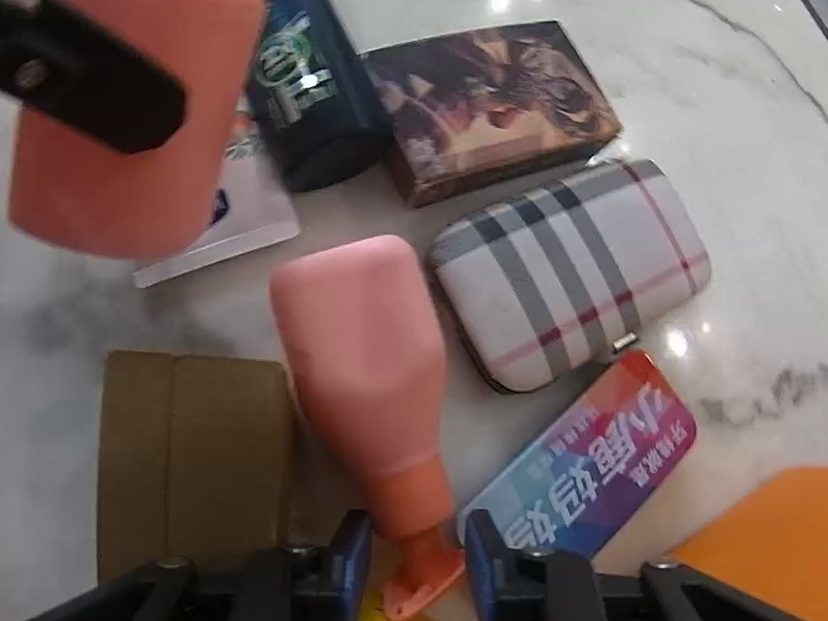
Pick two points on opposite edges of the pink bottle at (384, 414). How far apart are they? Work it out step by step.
Real size ≈ 9.7 cm
Edge pixels: (335, 248), (438, 595)
Size in pixels = sqrt((438 - 335)^2 + (595 - 248)^2) = 362 px
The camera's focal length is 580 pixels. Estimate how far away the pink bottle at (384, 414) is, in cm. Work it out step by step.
Distance from the camera = focal length * real size / size in pixels = 580 * 9.7 / 362 = 15.5 cm
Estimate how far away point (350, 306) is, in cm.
14.2
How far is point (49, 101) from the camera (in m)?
0.070
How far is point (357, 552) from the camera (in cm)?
11.3
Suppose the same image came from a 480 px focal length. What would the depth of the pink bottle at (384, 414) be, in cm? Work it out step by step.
Distance from the camera = focal length * real size / size in pixels = 480 * 9.7 / 362 = 12.9 cm
